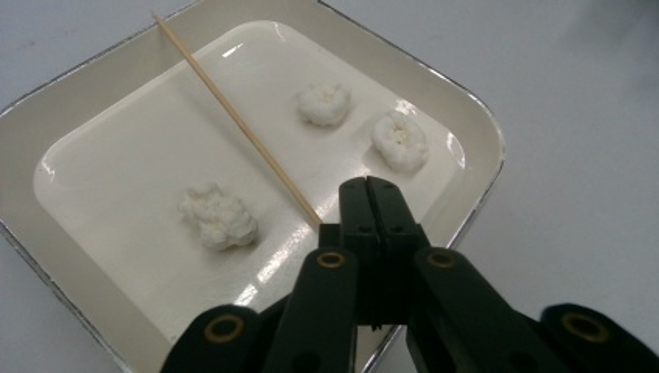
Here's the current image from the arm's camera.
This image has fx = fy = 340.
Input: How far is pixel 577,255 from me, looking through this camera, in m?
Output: 0.132 meters
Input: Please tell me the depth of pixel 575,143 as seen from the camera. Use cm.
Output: 15.8 centimeters
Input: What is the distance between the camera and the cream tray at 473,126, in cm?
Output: 14.3 centimeters
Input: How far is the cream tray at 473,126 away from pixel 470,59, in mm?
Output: 57 millimeters
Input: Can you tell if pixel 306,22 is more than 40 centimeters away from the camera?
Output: no
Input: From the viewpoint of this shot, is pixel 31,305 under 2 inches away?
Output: no
